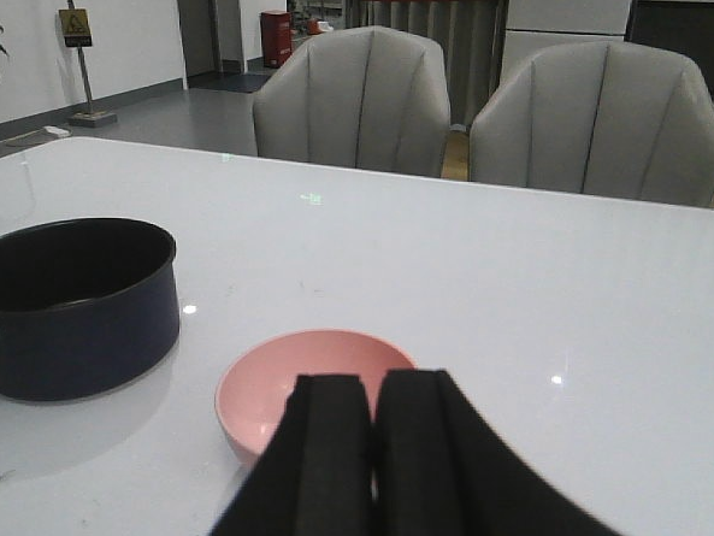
1. Given point [707, 163] and point [444, 449], return the one closer to the camera.
[a] point [444, 449]
[b] point [707, 163]
a
2. What is the distance between the camera and point [515, 210]?
[a] 82.4 centimeters
[b] 45.1 centimeters
a
3. How far does point [596, 272] lie from the point of view of this shot?
[a] 65.8 centimeters
[b] 42.5 centimeters
[c] 27.4 centimeters
a
